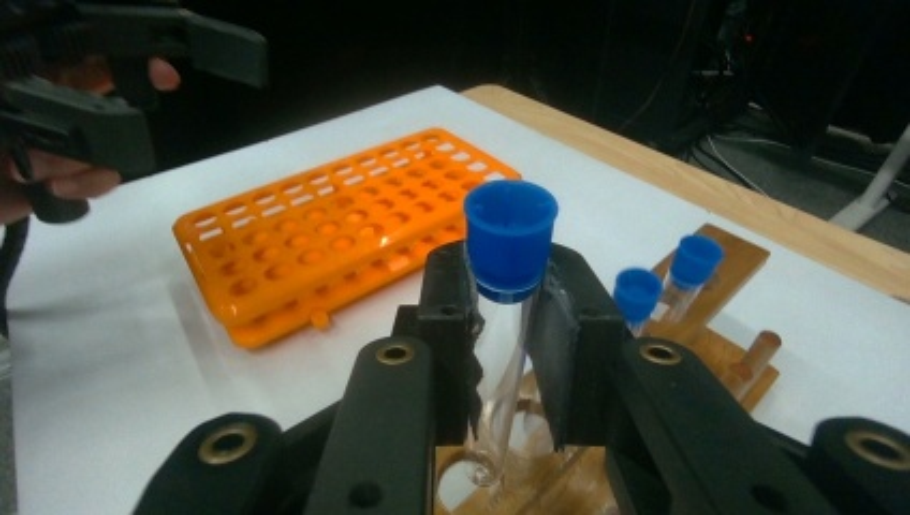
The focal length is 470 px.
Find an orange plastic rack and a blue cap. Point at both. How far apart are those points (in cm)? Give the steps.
Orange plastic rack: pixel (292, 247), depth ≈ 31.3 cm
Blue cap: pixel (509, 207), depth ≈ 7.1 cm
Offset in the image plane ≈ 11.6 cm
Depth offset = 31.3 - 7.1 = 24.2 cm
Total distance = √(offset in the image plane² + depth offset²) = √(11.6² + 24.2²) = 26.8 cm
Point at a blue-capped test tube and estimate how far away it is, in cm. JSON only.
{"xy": [700, 252], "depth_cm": 18.1}
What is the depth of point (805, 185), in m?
1.571
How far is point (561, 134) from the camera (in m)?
0.572
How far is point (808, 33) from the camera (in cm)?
148.8
